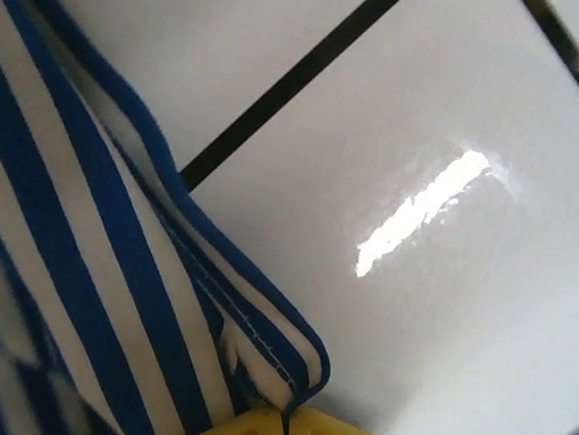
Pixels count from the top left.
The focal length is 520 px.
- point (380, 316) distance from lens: 10.6 centimetres
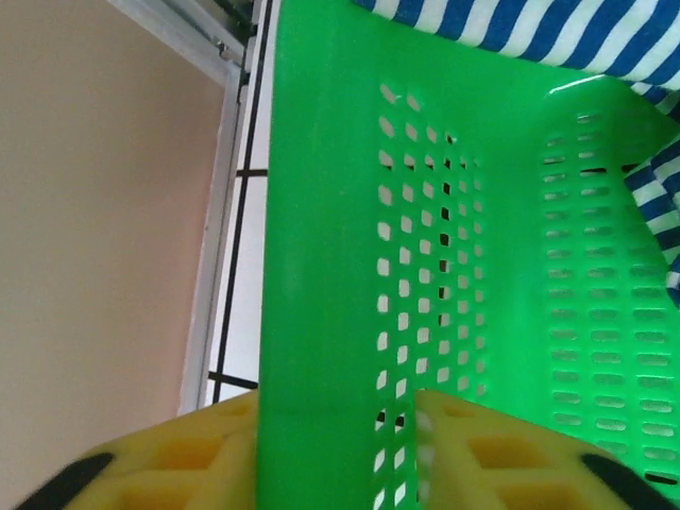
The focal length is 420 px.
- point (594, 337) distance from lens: 14.2 centimetres
